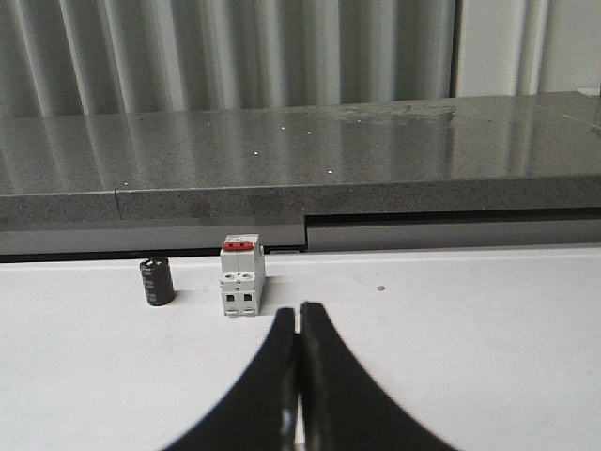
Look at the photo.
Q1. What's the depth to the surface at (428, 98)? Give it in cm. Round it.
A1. 110

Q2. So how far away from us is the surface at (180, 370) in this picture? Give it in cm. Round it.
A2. 40

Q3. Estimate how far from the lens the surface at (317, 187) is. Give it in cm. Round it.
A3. 54

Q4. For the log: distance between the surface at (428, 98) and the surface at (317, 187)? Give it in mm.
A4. 672

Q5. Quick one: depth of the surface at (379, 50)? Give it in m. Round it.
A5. 1.05

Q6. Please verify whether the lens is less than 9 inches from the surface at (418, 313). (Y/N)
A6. N.

